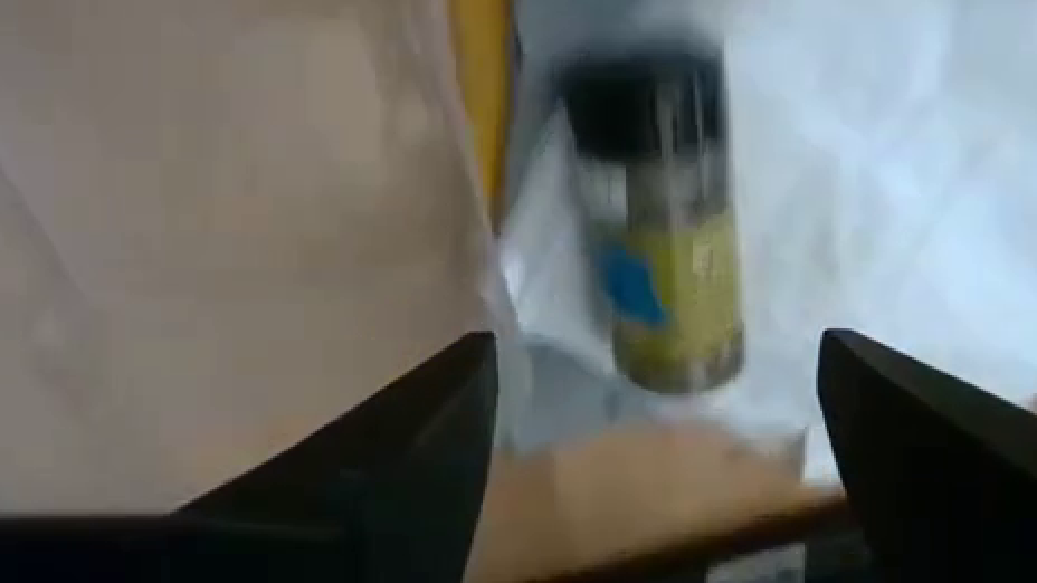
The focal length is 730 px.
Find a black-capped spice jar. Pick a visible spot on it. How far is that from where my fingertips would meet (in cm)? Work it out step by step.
Where the fingertips would meet: at (657, 367), depth ~ 10.9 cm
Black-capped spice jar: at (651, 222), depth ~ 20.4 cm
Ahead = object depth - fingertip depth = 20.4 - 10.9 = 9.5 cm
Right of the fingertips ~ 0.7 cm
Down from the fingertips ~ -2.4 cm
Total distance = sqrt(ahead**2 + right**2 + down**2) = sqrt(9.5**2 + 0.7**2 + (-2.4)**2) = 9.8 cm
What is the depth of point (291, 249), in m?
0.238
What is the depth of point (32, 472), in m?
0.257
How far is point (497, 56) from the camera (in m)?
0.211
